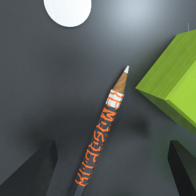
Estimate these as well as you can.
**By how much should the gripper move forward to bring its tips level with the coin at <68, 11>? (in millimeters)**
25 mm in the pointing direction.

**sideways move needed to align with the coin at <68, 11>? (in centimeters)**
Best guess: 2.4 cm to the left.

